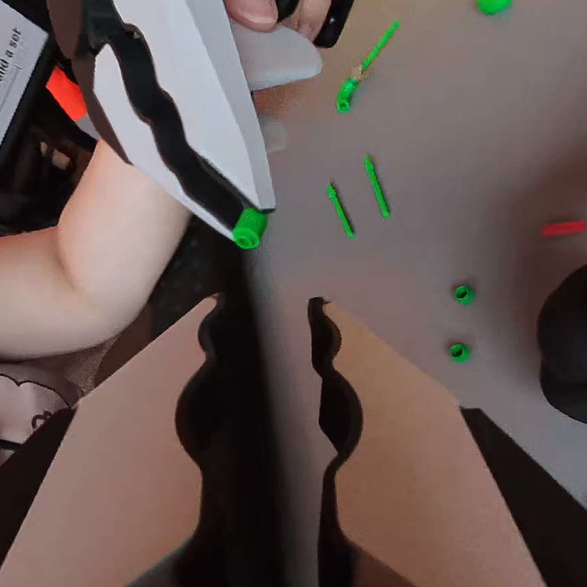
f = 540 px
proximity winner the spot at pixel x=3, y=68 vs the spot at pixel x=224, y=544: The spot at pixel x=224, y=544.
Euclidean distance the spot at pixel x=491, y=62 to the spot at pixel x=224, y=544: 280 millimeters.
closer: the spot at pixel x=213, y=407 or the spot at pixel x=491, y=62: The spot at pixel x=213, y=407.
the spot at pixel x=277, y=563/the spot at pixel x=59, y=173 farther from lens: The spot at pixel x=59, y=173.
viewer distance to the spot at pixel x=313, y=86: 413 millimeters.
